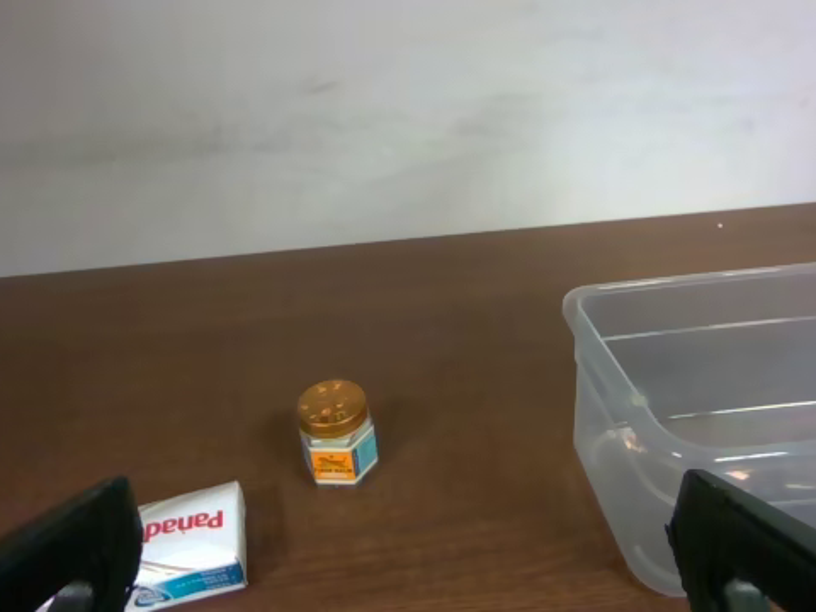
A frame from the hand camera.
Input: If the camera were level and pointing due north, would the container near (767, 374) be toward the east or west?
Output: east
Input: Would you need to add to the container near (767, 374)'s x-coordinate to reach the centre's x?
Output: no
